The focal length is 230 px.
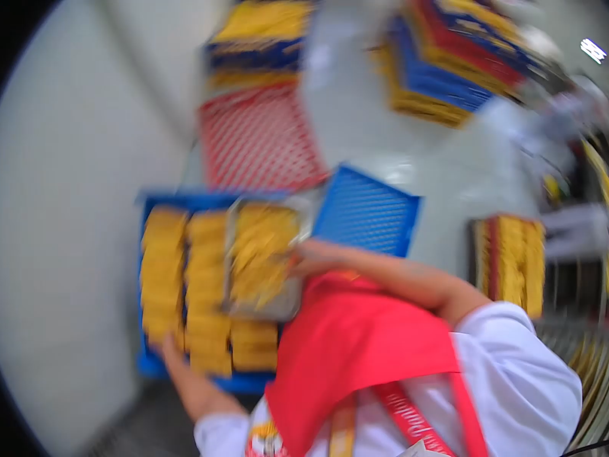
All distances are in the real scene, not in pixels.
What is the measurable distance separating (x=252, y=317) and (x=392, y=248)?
38.71 inches

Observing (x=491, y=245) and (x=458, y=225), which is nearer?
(x=491, y=245)

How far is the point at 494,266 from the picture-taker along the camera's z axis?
1053 millimetres

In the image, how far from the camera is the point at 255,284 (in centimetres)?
58.8

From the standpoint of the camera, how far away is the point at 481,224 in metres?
1.159

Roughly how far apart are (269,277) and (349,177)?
2.951 feet

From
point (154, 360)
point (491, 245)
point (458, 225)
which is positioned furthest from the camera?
point (458, 225)

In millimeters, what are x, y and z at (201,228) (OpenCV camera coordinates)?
(-290, -3, 611)

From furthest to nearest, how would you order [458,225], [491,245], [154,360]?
1. [458,225]
2. [491,245]
3. [154,360]

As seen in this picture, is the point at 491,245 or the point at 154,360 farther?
the point at 491,245

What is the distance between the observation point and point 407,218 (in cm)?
130.3

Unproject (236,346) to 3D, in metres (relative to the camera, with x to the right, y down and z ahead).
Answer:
(-0.198, 0.326, 0.576)

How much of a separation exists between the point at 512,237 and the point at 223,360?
1.659 m

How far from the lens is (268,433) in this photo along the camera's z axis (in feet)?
0.617

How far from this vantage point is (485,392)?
0.118m

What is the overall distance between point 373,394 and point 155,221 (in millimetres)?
666

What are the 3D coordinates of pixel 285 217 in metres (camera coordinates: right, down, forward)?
(-0.048, -0.028, 0.601)

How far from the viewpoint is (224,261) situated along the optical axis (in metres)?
0.584

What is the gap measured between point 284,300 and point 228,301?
15.4cm

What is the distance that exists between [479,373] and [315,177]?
1233 millimetres

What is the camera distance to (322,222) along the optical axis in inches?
51.32

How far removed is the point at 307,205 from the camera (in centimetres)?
129.2
